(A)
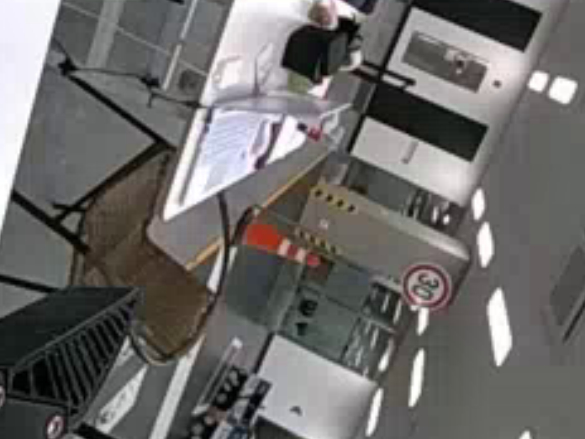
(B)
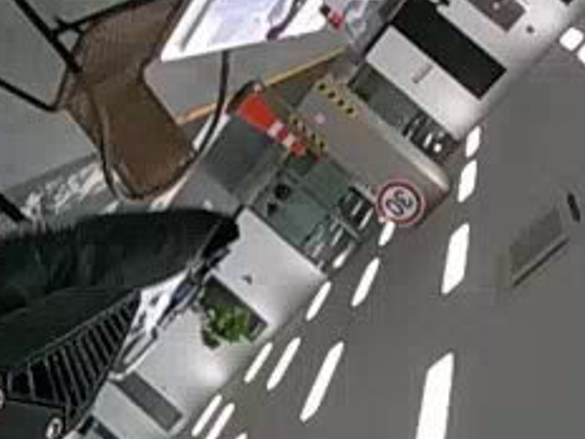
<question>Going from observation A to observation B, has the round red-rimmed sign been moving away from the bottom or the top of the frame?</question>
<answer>the bottom</answer>
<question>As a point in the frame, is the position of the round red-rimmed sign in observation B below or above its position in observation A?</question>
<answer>above</answer>
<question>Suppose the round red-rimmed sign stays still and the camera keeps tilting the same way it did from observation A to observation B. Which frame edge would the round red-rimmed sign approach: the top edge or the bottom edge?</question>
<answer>the top edge</answer>
